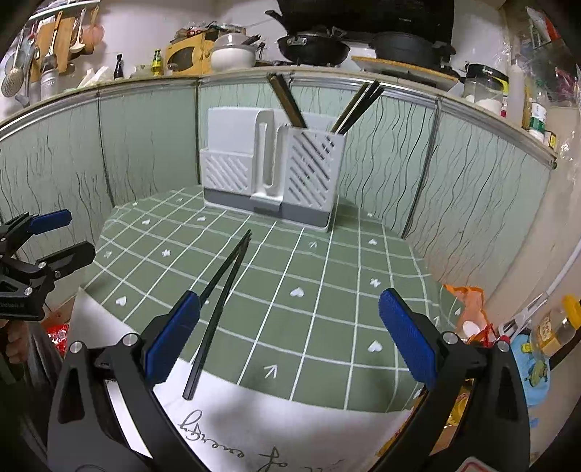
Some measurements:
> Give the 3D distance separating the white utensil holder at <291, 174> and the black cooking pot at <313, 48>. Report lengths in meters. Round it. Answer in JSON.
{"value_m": 0.73}
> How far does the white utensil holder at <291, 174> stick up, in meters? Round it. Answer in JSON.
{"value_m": 0.15}
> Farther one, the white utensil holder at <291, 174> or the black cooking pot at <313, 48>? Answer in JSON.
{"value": "black cooking pot"}
